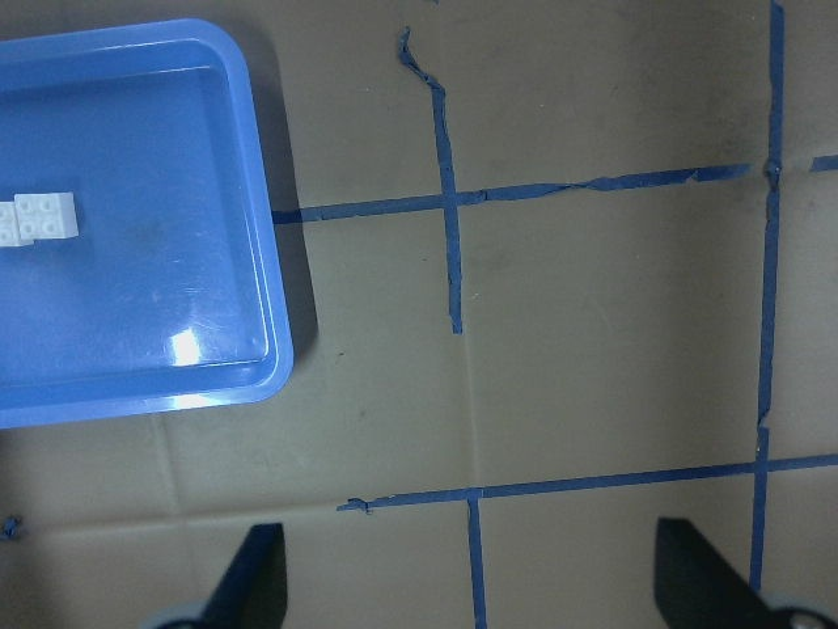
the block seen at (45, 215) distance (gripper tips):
0.408 metres
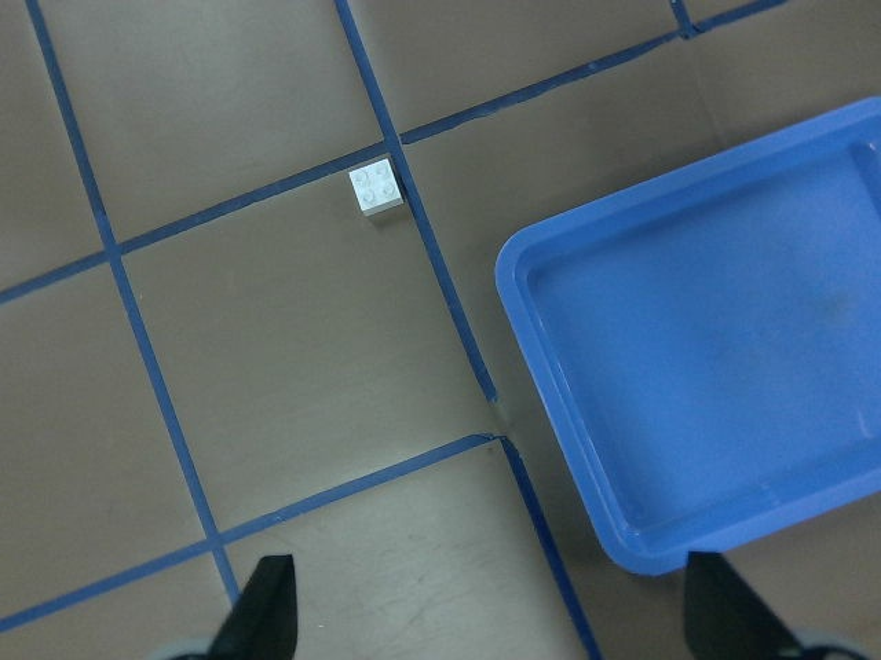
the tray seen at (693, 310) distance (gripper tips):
0.362 metres
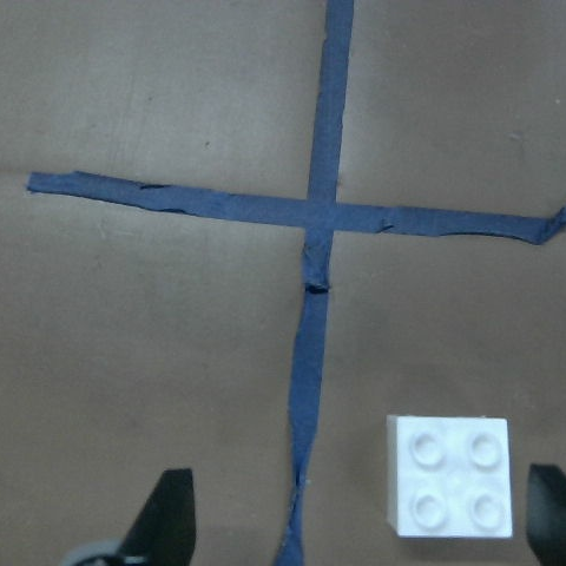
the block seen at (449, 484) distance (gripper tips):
0.026 metres
